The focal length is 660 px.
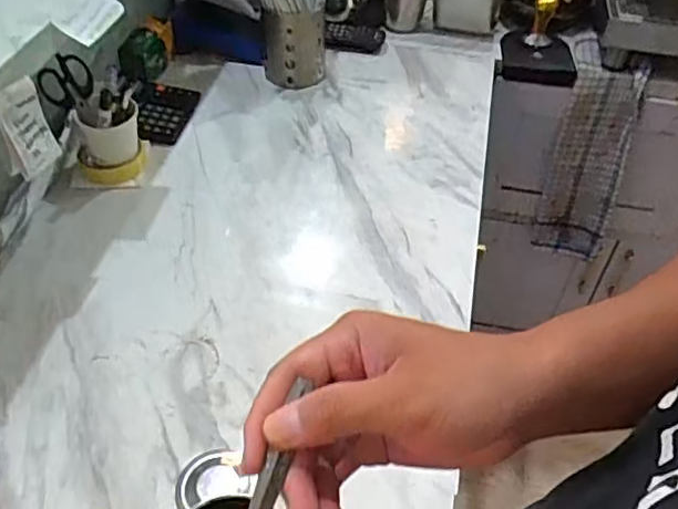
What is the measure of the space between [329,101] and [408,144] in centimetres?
16.8

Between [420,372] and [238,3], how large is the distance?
1.04 metres

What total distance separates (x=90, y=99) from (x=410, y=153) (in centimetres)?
43.7

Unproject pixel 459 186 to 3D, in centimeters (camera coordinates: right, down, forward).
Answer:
(16.6, -9.4, 90.9)

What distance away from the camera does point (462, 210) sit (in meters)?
0.86

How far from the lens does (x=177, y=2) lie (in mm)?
1155

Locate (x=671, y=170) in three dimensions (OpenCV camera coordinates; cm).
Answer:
(62.1, -15.6, 122.6)

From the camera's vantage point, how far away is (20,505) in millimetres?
580

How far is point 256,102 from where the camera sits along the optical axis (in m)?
1.07

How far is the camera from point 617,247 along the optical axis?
4.468ft

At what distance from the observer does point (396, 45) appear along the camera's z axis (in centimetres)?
119.2

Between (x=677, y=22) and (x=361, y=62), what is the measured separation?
1.680 ft

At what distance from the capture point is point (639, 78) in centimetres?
111.2

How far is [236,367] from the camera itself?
0.69 metres

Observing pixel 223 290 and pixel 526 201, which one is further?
pixel 526 201

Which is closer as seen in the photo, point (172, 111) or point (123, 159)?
point (123, 159)

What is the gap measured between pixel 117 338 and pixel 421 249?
0.37 meters

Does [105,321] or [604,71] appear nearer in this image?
[105,321]

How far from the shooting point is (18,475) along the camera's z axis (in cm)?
60.0

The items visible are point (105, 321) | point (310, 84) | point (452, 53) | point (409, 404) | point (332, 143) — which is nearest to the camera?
point (409, 404)

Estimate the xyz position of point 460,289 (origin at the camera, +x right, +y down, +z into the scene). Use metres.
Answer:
(0.144, 0.041, 0.780)

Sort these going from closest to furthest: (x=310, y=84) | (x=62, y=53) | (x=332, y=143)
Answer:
1. (x=62, y=53)
2. (x=332, y=143)
3. (x=310, y=84)

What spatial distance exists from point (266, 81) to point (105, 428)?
662mm
